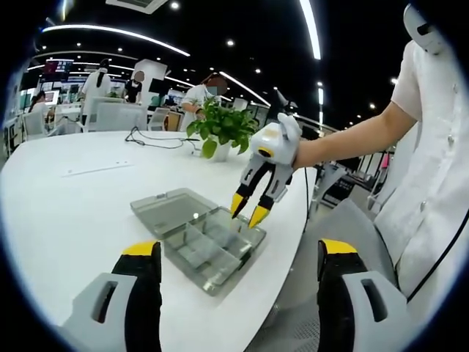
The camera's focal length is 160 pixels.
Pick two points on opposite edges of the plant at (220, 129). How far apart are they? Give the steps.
Physical size: about 26.8 cm
Edges: (207, 158), (231, 108)
Apparent size = sqrt((231 - 207)^2 + (158 - 108)^2) = 55 px
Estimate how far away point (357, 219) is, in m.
0.240
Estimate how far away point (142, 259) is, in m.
0.072
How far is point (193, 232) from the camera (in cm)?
23.8
